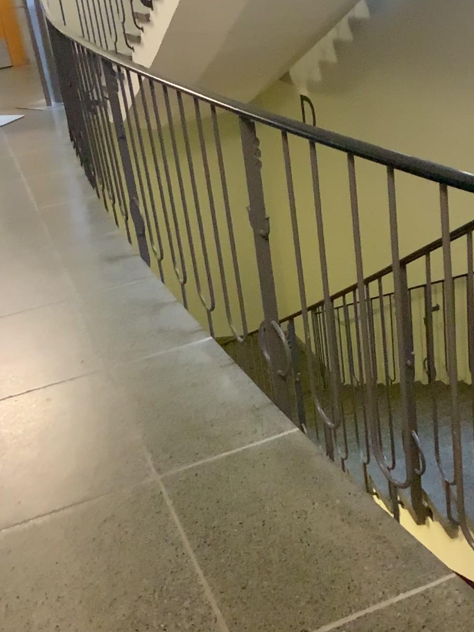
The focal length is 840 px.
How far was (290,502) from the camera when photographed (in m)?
2.15

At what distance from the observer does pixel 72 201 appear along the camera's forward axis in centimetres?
463

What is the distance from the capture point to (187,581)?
76.9 inches

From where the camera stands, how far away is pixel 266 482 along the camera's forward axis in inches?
88.0

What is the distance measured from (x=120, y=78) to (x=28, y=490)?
72.0 inches

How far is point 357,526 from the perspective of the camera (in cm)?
203

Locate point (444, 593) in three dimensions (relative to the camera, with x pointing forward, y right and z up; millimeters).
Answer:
(1798, 436, -580)

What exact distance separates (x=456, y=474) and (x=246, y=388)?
0.92m

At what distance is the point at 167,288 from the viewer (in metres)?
3.30

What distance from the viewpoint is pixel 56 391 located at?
2.80 metres

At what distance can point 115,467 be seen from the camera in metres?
2.39

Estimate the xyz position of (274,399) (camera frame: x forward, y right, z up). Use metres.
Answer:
(2.58, 0.11, -0.25)

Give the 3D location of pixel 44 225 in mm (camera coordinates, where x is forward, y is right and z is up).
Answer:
(4342, -989, 467)

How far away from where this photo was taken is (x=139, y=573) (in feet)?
6.56
